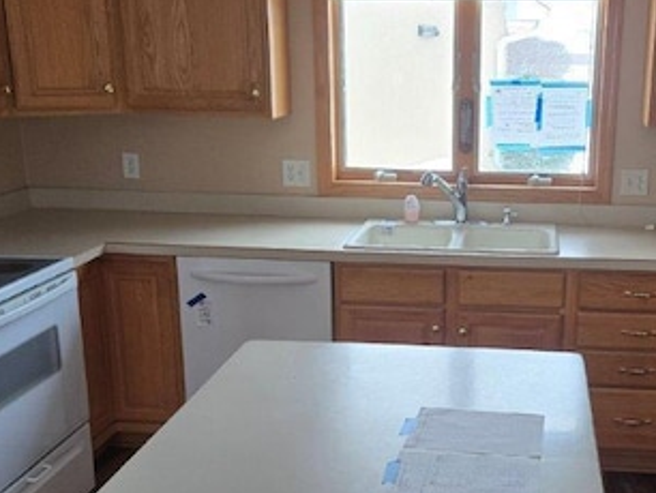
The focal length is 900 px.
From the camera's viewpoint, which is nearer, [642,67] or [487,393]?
[487,393]

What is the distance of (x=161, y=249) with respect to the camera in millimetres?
3389

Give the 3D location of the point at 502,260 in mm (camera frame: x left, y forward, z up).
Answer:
(-620, 3132, -48)

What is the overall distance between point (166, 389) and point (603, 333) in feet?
5.49

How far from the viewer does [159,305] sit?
11.4 ft

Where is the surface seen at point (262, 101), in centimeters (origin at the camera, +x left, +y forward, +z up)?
(24, 352, 55)

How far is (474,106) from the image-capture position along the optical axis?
365 cm

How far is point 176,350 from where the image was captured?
3487 millimetres

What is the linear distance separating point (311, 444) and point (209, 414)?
0.26m

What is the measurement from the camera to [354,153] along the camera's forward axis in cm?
385

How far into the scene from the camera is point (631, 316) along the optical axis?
3.08 m

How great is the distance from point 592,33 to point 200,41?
4.97 ft

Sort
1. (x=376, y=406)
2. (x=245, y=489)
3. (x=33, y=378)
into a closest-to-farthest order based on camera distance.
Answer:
(x=245, y=489) < (x=376, y=406) < (x=33, y=378)

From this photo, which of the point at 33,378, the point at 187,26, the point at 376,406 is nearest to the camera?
the point at 376,406

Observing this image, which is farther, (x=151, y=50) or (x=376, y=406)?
(x=151, y=50)

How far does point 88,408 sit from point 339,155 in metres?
1.41

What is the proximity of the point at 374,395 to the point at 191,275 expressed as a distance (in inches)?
66.5

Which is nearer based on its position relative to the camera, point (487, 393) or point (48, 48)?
point (487, 393)

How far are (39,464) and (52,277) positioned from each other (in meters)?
0.59

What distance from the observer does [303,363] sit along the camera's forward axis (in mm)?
2020

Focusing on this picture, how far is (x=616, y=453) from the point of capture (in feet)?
10.7

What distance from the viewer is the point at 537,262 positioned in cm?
310

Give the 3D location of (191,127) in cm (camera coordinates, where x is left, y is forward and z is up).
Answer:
(55, 391, 49)
